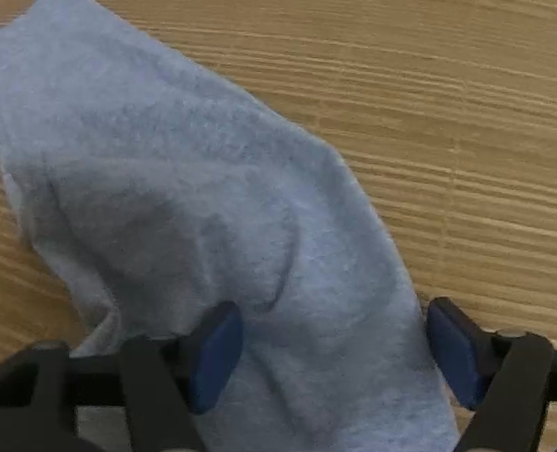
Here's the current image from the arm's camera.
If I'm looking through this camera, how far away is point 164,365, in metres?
~0.096 m
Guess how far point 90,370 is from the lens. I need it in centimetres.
~9.1 cm
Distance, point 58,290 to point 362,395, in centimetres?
~14.3 cm
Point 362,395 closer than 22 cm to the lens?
yes
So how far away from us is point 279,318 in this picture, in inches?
~6.7 in
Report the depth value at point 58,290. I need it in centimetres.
~21.7 cm
